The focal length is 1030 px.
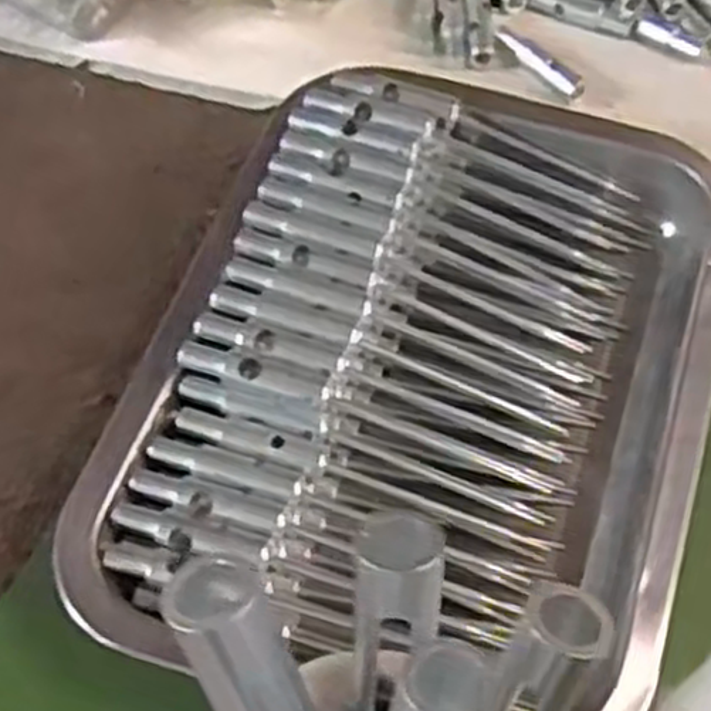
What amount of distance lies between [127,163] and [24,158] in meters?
0.043

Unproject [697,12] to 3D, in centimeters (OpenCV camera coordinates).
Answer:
(16.0, -15.9, 48.8)

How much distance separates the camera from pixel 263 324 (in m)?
0.354

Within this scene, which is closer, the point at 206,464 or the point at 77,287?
the point at 206,464

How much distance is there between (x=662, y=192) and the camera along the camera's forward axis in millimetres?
412

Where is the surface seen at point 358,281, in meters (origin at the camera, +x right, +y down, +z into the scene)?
(0.001, -0.025, 0.367)

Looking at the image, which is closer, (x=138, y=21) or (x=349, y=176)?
(x=349, y=176)

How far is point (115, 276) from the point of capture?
42.9cm

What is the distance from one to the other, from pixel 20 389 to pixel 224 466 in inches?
4.22

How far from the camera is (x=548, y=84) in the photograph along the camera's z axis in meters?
0.465

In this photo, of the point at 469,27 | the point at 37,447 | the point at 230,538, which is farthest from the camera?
the point at 469,27

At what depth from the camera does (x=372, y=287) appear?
0.366 m

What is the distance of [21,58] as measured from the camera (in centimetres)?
49.0

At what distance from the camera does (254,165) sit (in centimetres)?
39.6

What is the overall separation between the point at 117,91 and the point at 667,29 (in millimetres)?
253

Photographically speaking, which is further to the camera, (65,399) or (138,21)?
(138,21)

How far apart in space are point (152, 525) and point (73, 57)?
256 mm

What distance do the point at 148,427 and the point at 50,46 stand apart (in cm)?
23.0

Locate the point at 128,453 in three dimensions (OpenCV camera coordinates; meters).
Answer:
(-0.074, 0.033, 0.338)

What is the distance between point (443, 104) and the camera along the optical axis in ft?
1.365

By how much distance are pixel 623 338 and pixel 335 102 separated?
5.73 inches

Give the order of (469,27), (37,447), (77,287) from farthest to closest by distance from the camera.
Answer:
(469,27) → (77,287) → (37,447)

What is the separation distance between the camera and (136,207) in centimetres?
44.6
